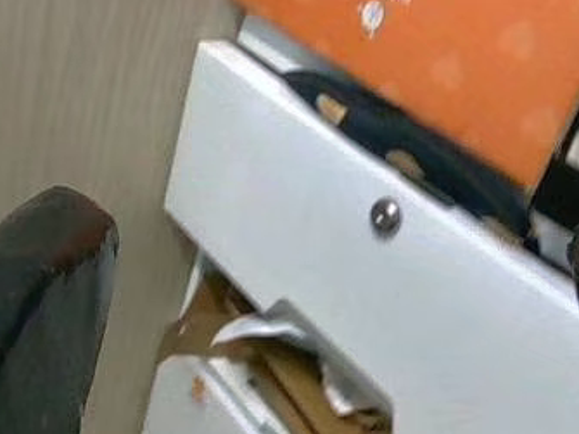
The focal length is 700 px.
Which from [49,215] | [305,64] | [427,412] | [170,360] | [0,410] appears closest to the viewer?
[0,410]

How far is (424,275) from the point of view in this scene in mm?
395

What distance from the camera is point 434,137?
39.0 centimetres

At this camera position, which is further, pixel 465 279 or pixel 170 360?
pixel 170 360

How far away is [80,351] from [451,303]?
321 mm

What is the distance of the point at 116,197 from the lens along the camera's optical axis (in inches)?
20.25

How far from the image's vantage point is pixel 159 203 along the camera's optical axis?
543mm

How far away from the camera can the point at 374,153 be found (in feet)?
1.368

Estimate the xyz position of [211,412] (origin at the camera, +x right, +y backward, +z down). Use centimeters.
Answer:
(-6.7, -61.4, 16.8)

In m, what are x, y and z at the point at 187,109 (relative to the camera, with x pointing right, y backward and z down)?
(-0.074, -0.513, -0.078)

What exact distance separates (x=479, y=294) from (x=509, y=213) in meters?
0.045

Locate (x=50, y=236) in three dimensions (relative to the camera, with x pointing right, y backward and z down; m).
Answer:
(-0.027, -0.081, 0.002)

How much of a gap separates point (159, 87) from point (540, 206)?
0.267 m

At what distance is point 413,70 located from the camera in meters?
0.397

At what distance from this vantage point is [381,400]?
447 mm

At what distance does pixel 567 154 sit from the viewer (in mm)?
331

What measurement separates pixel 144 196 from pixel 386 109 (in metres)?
0.207

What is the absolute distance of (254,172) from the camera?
492 mm

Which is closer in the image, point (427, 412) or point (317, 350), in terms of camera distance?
point (427, 412)

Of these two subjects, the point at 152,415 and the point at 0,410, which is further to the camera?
the point at 152,415

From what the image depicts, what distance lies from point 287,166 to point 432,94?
0.387 ft

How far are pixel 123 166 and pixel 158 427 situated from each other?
28.7 centimetres

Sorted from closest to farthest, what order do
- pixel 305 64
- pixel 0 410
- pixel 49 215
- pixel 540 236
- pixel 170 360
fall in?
1. pixel 0 410
2. pixel 49 215
3. pixel 540 236
4. pixel 305 64
5. pixel 170 360
